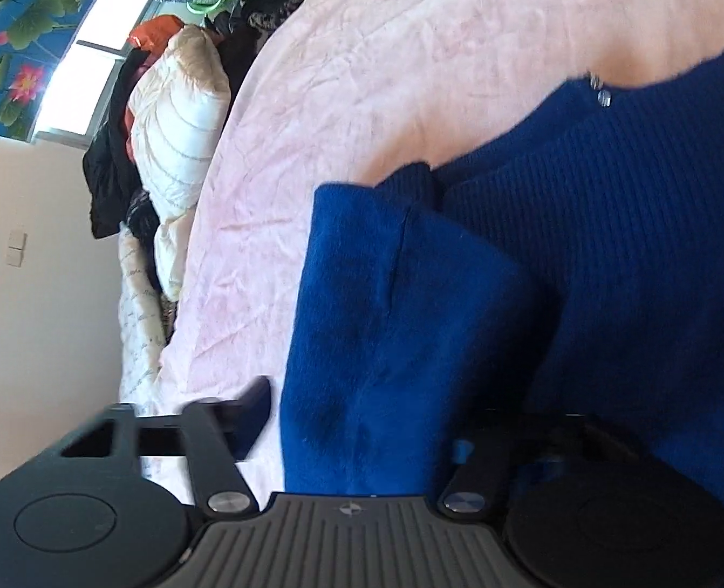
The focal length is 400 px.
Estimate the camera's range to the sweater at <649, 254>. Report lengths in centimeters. 9.8 cm.
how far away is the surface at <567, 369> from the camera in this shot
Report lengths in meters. 0.112 m.
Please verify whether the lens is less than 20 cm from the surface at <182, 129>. No.
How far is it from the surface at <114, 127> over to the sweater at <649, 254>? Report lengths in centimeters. 101.0 cm.
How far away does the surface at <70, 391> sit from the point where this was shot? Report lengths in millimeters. 1663 mm.
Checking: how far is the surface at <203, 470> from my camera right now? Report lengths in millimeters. 64 mm.
